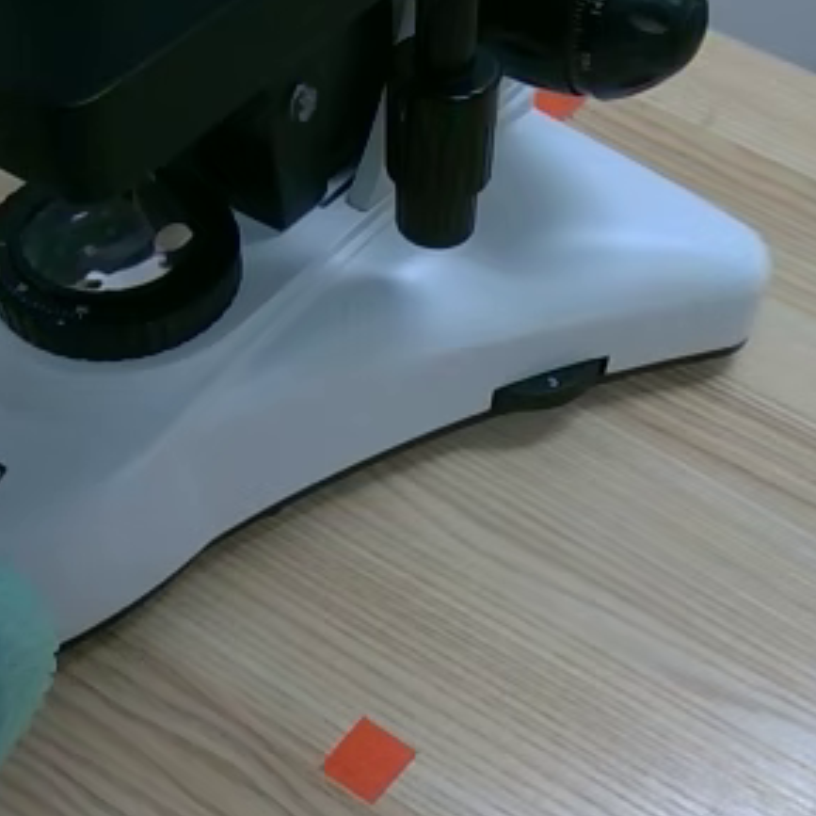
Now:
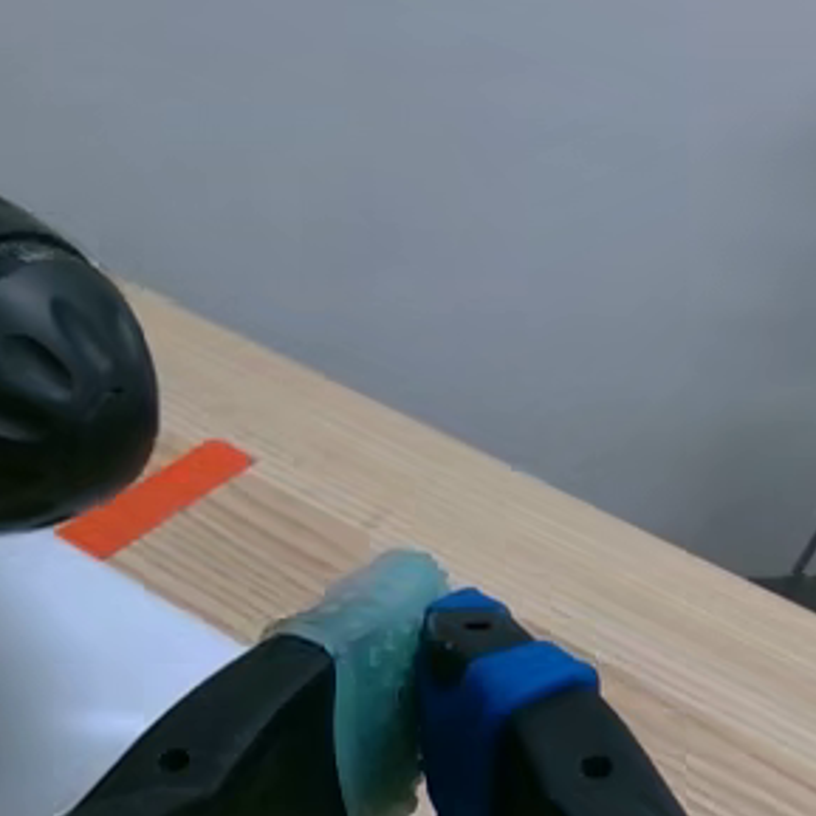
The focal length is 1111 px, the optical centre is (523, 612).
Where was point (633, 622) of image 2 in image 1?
out of view
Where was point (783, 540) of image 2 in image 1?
out of view
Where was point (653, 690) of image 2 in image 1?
out of view
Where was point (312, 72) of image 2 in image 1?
out of view
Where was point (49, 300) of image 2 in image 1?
out of view
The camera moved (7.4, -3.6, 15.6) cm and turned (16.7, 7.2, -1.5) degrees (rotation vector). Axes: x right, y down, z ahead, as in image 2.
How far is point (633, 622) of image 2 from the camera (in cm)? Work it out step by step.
Same point in image 1: out of view, so can't triangulate
Depth by eye ≈ 37.5 cm
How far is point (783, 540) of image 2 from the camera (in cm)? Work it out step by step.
Same point in image 1: out of view, so can't triangulate
Depth by eye ≈ 138.8 cm
